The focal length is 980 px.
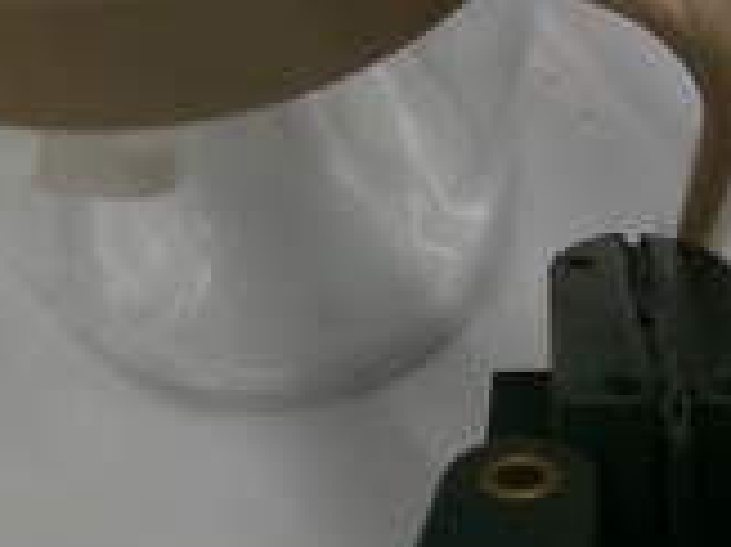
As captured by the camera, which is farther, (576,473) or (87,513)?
(87,513)

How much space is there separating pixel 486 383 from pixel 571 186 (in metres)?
0.039

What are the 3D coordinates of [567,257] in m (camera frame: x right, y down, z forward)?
(0.021, -0.002, 0.101)

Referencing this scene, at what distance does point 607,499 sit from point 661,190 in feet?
0.327

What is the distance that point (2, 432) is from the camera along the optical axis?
6.11 inches

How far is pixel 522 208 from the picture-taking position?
164 mm

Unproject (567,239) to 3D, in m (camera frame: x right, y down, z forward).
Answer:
(0.034, -0.006, 0.161)

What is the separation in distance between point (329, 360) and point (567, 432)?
0.081 meters

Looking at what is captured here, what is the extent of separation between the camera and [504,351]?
0.501ft

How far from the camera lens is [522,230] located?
6.38 inches

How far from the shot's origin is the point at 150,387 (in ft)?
0.512

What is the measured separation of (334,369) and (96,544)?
0.040 m

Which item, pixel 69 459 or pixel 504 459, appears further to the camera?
pixel 69 459

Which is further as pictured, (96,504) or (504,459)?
(96,504)

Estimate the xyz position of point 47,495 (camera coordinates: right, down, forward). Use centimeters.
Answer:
(-4.4, 3.2, 15.0)

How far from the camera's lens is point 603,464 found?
2.95 inches

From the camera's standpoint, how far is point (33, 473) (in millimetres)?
152

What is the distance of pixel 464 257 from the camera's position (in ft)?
0.524

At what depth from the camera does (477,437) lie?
0.147m

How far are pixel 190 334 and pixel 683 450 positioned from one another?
0.324 ft
